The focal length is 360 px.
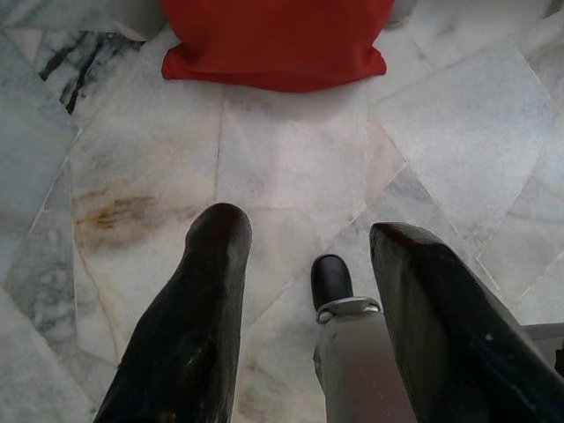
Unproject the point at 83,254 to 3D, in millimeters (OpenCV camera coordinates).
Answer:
(-374, 82, 659)

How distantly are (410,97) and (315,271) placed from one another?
1.205ft

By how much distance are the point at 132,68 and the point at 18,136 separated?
251 mm

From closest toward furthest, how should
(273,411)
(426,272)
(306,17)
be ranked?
(426,272) < (306,17) < (273,411)

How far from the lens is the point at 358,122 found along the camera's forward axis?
657 millimetres

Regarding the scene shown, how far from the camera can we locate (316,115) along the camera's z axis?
0.66 meters

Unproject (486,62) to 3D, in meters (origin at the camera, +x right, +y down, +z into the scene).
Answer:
(0.379, -0.278, 0.662)

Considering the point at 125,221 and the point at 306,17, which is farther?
the point at 125,221

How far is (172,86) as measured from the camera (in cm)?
66.1

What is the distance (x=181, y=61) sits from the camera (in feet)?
1.99

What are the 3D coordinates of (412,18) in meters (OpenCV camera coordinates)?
(0.242, -0.361, 0.663)

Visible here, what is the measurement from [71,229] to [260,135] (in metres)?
0.39

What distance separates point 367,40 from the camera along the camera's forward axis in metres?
0.49

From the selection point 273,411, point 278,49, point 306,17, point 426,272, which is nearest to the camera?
point 426,272

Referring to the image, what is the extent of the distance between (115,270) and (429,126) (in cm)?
64.1

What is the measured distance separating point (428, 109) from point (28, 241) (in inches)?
30.97

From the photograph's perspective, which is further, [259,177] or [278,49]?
[259,177]

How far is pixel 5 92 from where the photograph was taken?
665 mm

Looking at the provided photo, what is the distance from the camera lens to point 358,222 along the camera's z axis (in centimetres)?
65.2

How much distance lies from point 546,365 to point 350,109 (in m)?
0.65

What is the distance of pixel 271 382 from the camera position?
0.65 m

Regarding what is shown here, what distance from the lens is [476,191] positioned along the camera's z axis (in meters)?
0.65

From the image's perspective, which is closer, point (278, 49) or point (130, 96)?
point (278, 49)
